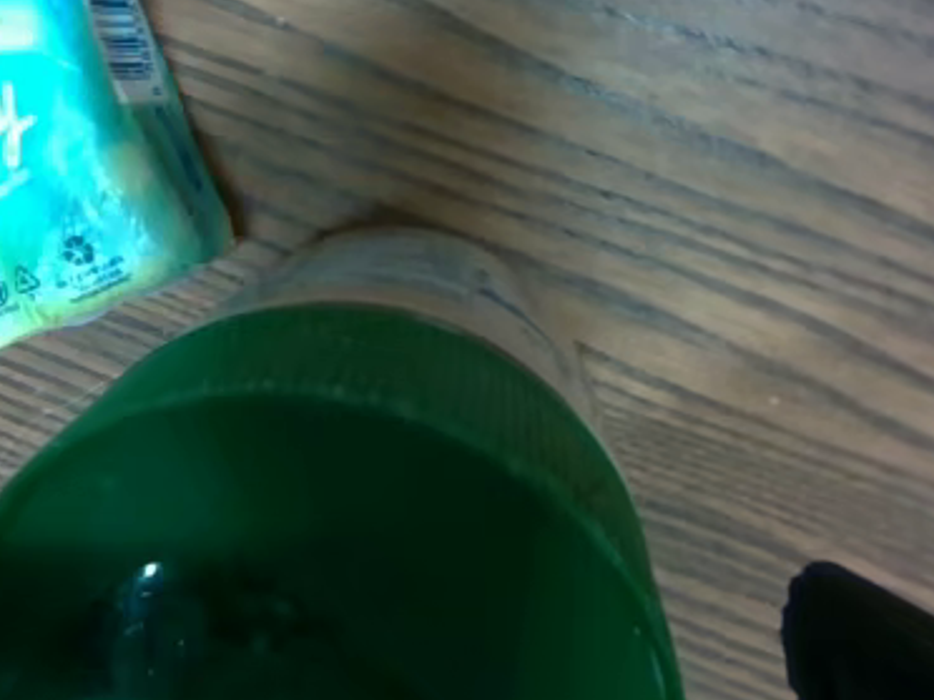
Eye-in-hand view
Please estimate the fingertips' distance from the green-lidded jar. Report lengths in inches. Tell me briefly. The distance separating the green-lidded jar from the fingertips is 1.3 inches.
